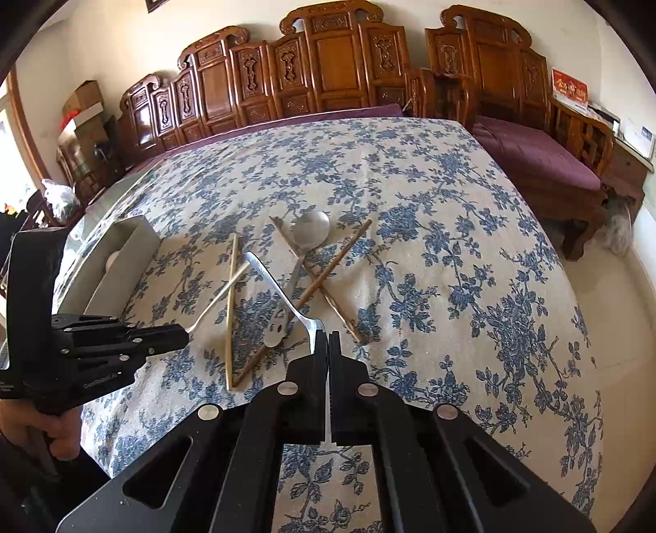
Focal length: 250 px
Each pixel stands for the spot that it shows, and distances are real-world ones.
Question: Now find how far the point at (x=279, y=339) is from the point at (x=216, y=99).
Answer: ~1537 millimeters

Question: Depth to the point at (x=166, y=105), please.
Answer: ~1139 millimeters

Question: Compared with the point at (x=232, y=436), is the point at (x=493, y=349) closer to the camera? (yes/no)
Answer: No

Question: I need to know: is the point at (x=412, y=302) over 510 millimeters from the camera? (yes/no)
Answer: No

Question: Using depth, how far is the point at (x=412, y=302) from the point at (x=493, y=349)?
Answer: ~83 millimeters

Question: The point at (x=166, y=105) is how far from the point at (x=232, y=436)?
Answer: ~1916 millimeters

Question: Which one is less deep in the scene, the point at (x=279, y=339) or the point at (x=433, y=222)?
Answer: The point at (x=279, y=339)

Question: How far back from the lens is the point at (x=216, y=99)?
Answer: ~1102 millimeters

